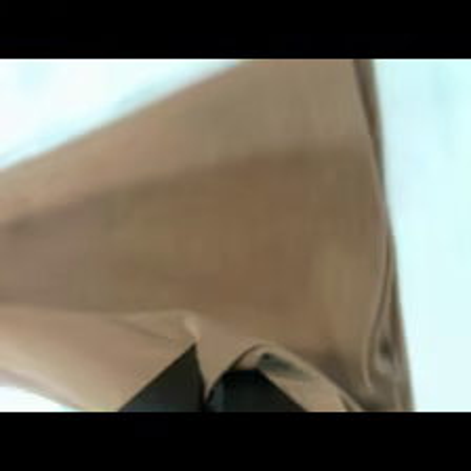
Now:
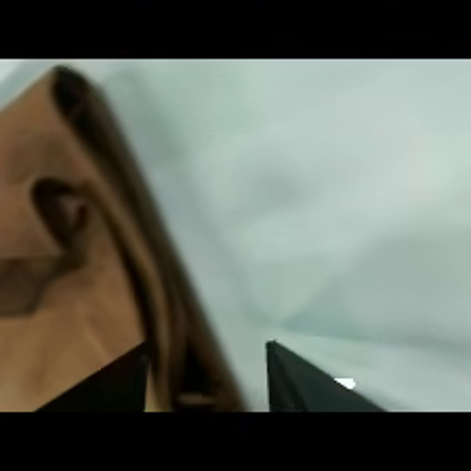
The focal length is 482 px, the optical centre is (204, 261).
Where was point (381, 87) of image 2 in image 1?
out of view
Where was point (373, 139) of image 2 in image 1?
out of view
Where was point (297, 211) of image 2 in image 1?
out of view
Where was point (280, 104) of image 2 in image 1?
out of view
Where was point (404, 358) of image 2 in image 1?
out of view
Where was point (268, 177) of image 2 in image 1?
out of view
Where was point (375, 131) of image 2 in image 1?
out of view
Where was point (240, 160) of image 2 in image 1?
out of view
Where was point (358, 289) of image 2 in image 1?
out of view
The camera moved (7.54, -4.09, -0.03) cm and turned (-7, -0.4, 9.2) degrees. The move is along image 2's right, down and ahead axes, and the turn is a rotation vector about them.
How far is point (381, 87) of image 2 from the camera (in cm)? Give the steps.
Match in image 1: out of view, so can't triangulate
Depth by eye: about 11.4 cm
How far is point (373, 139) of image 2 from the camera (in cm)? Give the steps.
Match in image 1: out of view, so can't triangulate
Depth by eye: about 12.2 cm
